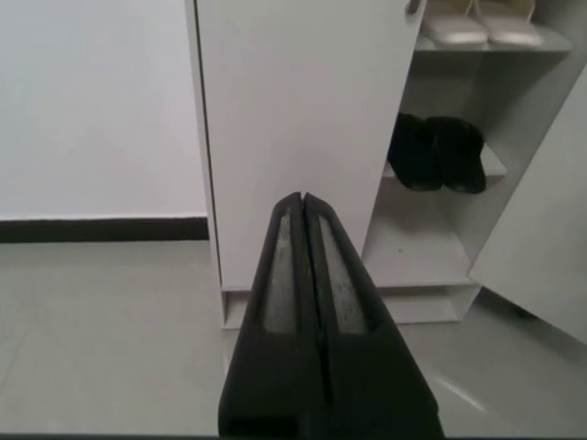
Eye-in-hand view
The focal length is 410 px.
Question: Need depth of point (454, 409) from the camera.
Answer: About 0.733 metres.

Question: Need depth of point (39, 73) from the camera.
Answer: About 0.675 metres.

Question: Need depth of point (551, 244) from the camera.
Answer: About 0.630 metres.

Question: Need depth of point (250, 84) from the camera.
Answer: About 0.452 metres.

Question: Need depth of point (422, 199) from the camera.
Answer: About 0.904 metres.

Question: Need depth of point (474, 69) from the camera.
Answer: About 0.756 metres.

